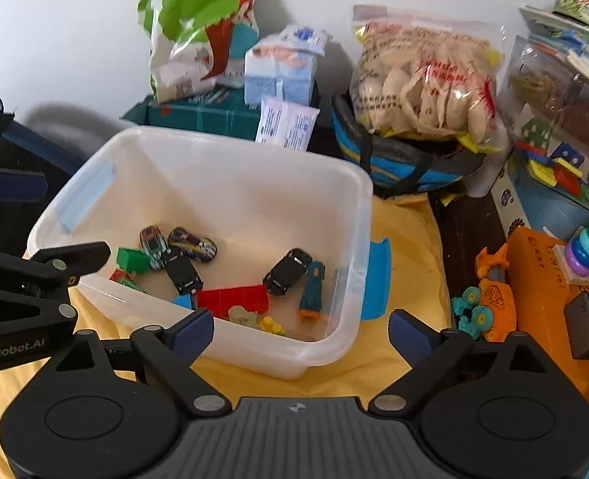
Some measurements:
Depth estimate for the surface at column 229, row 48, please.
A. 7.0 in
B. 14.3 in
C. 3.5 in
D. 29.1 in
B.
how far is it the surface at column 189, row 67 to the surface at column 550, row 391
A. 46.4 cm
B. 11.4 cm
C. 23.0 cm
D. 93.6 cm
A.
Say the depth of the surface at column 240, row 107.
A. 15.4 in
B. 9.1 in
A.
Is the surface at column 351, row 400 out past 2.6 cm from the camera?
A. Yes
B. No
A.
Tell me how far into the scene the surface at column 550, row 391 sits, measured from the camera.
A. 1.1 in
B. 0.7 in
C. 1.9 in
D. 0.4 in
C.
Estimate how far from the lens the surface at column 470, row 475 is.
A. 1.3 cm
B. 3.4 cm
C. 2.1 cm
B.
